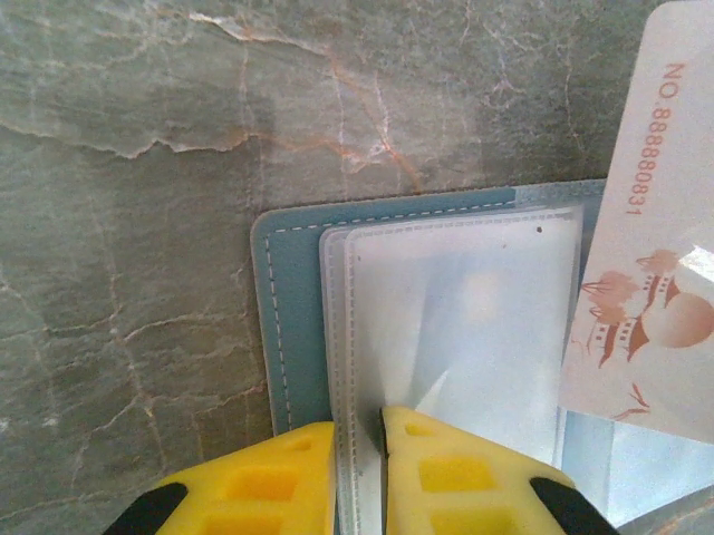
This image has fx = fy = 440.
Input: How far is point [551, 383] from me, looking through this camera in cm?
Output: 11.2
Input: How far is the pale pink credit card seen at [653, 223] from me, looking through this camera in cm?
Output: 8.2
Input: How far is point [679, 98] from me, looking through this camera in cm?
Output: 7.4
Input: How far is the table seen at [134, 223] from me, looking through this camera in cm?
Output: 7.7
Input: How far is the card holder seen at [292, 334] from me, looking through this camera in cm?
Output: 9.2
